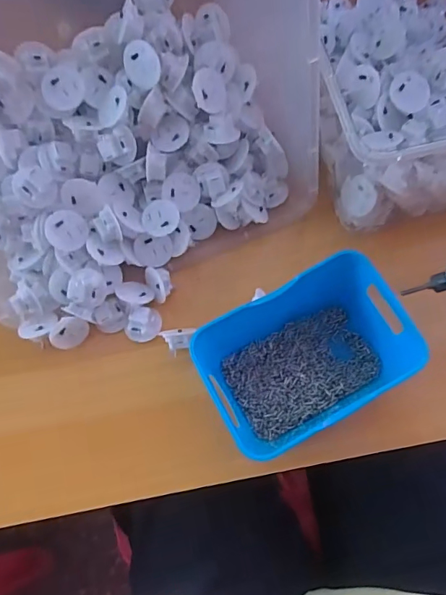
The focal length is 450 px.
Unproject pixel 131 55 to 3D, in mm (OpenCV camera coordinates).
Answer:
(-73, -193, 379)

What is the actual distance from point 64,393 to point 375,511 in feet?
1.092

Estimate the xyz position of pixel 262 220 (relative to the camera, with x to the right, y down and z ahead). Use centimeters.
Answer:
(3.7, -7.1, 42.0)

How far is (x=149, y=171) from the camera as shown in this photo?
39.5 cm

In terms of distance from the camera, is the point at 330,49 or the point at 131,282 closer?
the point at 131,282

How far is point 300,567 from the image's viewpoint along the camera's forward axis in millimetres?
438

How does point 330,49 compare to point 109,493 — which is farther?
point 330,49

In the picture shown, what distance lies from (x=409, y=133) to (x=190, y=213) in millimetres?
200

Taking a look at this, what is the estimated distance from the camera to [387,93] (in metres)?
0.381

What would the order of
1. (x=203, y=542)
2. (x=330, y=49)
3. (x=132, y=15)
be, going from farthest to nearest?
(x=330, y=49)
(x=203, y=542)
(x=132, y=15)

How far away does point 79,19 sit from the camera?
1.623ft

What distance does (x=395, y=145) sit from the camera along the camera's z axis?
36.3cm

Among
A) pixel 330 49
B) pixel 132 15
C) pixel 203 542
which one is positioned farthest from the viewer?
pixel 330 49

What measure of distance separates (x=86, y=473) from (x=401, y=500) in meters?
0.311

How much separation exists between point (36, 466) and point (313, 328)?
273 millimetres

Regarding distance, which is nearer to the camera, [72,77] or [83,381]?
[72,77]

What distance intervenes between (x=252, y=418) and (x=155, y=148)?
0.794ft

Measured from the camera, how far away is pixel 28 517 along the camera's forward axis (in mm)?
382

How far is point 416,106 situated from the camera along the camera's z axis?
0.383 meters

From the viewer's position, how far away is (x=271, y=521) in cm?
45.3

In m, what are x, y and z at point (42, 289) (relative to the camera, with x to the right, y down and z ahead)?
(-0.159, -0.007, 0.409)

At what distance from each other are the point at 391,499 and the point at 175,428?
0.233 meters

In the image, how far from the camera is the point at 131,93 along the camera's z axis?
39.3cm
